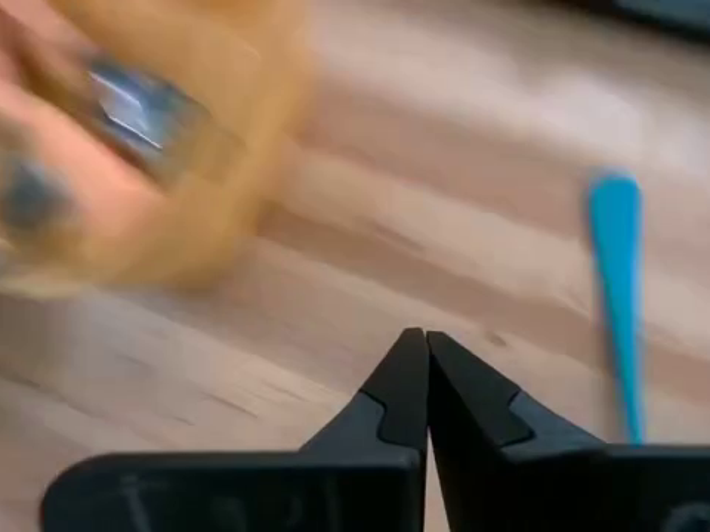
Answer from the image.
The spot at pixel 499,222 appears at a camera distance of 17.9 cm.
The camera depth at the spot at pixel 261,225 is 18.9 cm.
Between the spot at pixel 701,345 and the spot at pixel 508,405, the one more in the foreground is the spot at pixel 508,405.
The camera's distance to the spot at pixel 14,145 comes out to 15.6 cm.
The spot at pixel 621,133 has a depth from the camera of 17.8 cm.
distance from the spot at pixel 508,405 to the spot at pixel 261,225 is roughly 13.9 cm
